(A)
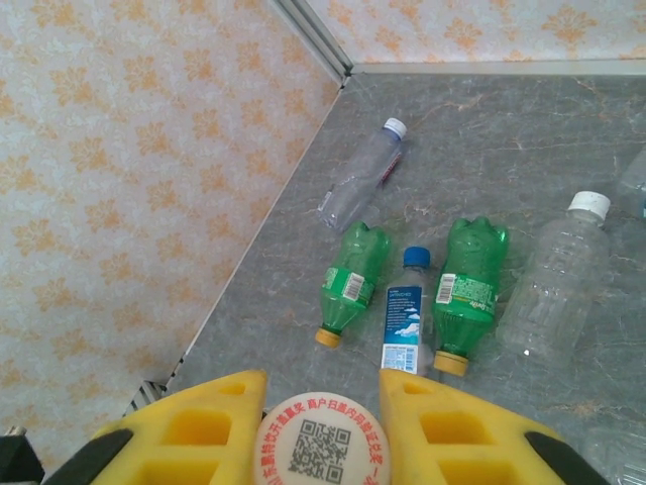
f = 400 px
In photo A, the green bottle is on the right.
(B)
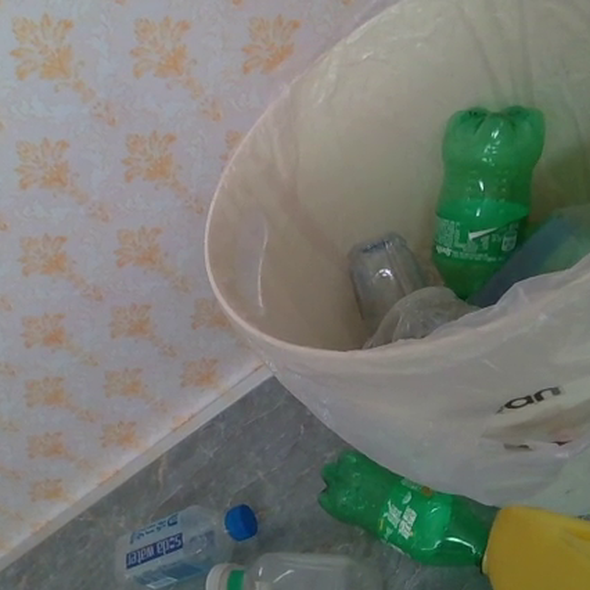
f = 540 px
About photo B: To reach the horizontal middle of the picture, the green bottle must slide left.
